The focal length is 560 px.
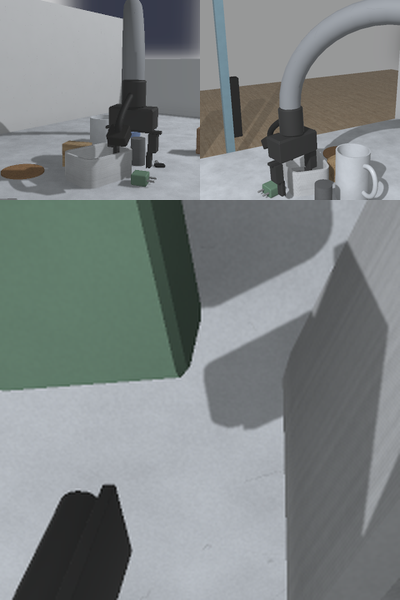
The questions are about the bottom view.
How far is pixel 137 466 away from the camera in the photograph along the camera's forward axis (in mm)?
129

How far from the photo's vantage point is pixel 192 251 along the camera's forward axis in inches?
3.81

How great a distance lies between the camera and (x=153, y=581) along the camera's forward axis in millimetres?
154

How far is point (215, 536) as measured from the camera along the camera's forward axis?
141mm

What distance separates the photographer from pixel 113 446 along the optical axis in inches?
4.97

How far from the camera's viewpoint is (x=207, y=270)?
9.9 cm

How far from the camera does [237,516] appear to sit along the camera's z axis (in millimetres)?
136
